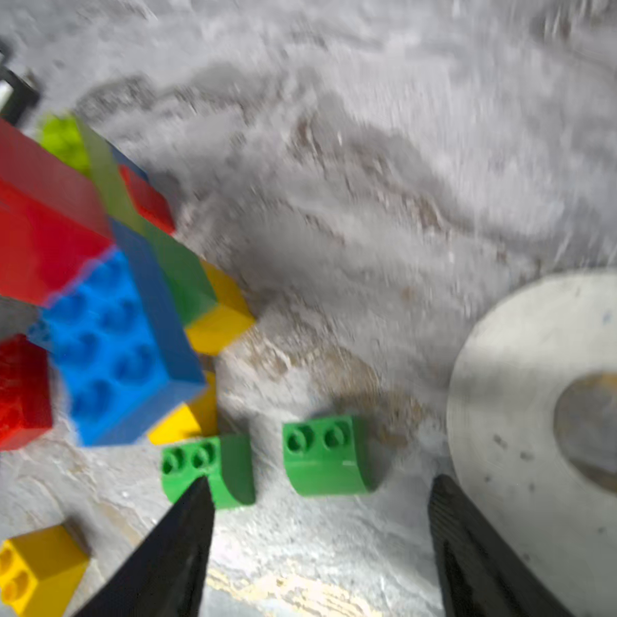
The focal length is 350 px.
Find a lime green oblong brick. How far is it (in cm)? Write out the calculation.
Position in the image: (326, 457)
Endpoints: (321, 418), (330, 494)
Apparent size = √((330 − 321)² + (494 − 418)²) = 77 px
True size ≈ 3.2 cm
Distance from the camera = focal length × true size / apparent size = 350 × 3.2 / 77 = 14.5 cm
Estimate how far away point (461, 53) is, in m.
0.210
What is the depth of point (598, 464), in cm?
13.6
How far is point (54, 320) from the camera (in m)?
0.111
